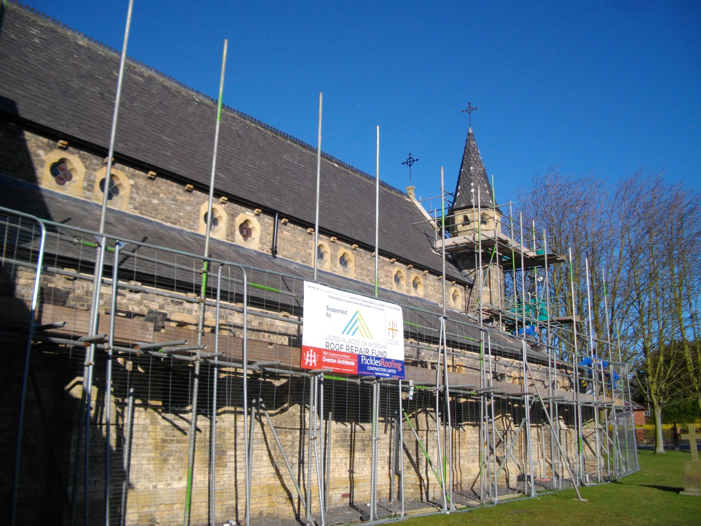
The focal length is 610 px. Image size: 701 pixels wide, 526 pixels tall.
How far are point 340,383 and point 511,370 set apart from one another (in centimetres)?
957

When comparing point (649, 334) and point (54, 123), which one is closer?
point (54, 123)

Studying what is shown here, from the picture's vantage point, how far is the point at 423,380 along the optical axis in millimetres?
13812

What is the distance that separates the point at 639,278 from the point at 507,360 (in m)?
11.5

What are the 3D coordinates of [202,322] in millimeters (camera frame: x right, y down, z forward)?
(-2321, 930, 9547)

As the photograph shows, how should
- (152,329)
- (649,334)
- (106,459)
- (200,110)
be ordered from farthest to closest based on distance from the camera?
(649,334) → (200,110) → (152,329) → (106,459)

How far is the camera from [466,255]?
2648 cm

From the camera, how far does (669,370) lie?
28609mm

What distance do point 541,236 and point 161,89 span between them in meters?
19.5

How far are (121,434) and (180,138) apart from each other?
30.5 ft

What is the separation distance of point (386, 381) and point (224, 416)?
135 inches

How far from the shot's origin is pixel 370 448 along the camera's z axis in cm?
1400

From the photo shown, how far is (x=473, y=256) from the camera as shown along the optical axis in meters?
26.2

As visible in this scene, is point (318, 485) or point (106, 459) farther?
point (318, 485)

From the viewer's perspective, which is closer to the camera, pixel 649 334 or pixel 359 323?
pixel 359 323

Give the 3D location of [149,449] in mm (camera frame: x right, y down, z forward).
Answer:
(-3245, 3001, 9844)

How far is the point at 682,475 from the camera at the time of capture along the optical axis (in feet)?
63.7

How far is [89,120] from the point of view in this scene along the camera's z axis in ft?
45.4

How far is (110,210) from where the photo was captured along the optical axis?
43.9 feet

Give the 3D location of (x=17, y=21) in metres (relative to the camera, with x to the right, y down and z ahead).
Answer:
(-8.08, -5.85, 14.80)

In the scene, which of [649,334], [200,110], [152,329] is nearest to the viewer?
[152,329]

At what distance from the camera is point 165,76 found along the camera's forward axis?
60.5 ft

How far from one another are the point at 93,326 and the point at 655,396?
1108 inches
